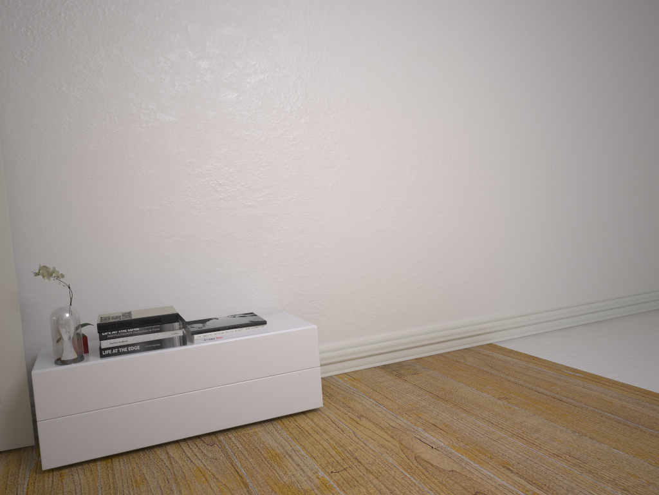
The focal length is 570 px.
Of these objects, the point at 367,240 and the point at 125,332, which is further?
the point at 367,240

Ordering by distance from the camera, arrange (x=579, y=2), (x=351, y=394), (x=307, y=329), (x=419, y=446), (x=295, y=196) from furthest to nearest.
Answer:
(x=579, y=2)
(x=295, y=196)
(x=351, y=394)
(x=307, y=329)
(x=419, y=446)

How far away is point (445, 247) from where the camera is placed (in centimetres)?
364

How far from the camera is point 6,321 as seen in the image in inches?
97.9

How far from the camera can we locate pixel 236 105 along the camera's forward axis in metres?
3.04

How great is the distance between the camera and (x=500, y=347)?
370 cm

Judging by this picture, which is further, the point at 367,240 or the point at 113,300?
the point at 367,240

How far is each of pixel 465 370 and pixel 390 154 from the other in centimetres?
134

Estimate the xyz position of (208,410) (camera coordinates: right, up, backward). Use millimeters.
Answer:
(-634, -716, -2522)

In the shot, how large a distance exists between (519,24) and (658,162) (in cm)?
164

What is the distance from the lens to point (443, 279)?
3.64m

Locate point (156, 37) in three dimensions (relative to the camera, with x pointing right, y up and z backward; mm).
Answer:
(-984, 1056, -2857)

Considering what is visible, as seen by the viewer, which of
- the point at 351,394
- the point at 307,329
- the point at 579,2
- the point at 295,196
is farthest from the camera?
the point at 579,2

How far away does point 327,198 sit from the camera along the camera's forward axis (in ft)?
10.8

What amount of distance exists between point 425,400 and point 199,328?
45.0 inches

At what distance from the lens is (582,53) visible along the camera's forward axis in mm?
4064

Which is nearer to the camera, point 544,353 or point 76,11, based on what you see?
point 76,11

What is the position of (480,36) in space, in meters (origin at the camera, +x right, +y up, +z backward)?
(0.83, 1.37, -3.69)

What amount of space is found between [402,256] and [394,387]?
0.83 m

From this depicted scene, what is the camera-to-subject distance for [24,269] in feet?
8.71

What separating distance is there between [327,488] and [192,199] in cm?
163

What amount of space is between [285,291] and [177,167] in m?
0.88

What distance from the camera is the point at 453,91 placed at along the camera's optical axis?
3618 millimetres
